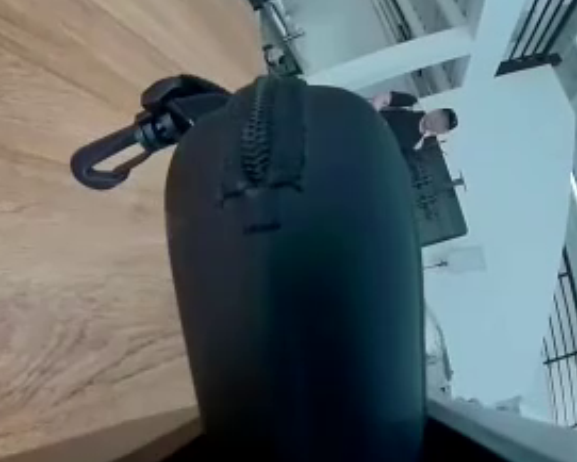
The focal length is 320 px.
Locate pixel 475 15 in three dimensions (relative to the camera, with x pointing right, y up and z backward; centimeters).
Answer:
(166.0, 198.7, -234.2)

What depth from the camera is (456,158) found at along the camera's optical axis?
3008mm

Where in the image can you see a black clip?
(113, 145)

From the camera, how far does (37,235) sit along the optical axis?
16.3 cm

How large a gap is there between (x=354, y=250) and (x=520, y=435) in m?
0.067

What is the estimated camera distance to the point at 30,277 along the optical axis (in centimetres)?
15.2

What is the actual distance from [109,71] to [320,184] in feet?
0.908

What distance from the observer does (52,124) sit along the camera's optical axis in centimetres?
18.8

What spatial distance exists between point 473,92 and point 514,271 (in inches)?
80.17

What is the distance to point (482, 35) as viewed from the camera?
241.6 centimetres

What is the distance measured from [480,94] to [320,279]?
4.017m

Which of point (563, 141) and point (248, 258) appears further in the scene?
point (563, 141)

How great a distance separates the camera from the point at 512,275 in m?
2.593

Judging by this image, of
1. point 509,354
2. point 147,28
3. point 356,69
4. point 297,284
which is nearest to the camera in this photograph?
point 297,284

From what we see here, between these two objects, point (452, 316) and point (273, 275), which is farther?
point (452, 316)

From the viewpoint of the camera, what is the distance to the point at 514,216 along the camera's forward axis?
2718mm

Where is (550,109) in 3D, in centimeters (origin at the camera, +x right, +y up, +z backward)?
(289.9, 139.7, -283.5)

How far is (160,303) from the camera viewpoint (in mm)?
243
